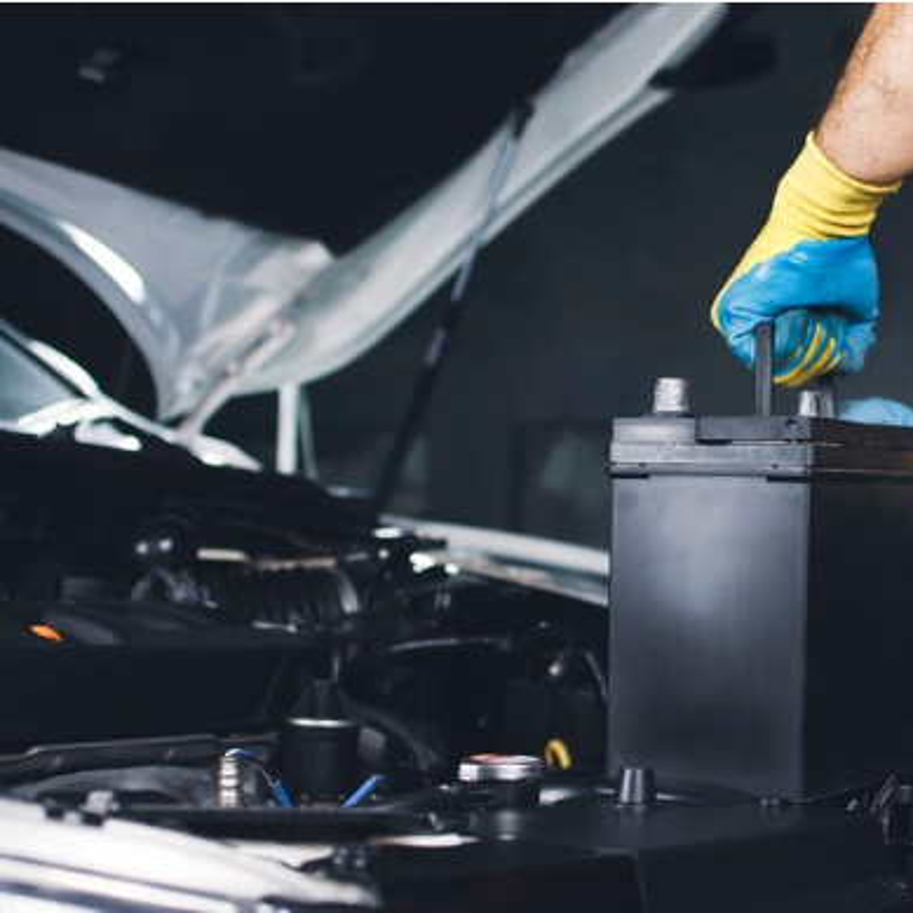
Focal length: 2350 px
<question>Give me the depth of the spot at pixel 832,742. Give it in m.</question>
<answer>~1.23 meters</answer>
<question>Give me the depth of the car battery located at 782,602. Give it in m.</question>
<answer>~1.21 meters</answer>
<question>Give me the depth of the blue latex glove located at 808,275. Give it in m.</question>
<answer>~1.42 meters</answer>
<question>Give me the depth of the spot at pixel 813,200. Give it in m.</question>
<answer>~1.40 meters</answer>
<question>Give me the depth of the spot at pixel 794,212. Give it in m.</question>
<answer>~1.41 meters</answer>
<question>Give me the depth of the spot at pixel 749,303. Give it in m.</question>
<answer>~1.42 meters</answer>
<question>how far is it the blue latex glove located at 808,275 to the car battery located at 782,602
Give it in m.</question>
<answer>~0.28 meters</answer>
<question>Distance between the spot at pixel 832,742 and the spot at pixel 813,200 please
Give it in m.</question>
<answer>~0.35 meters</answer>
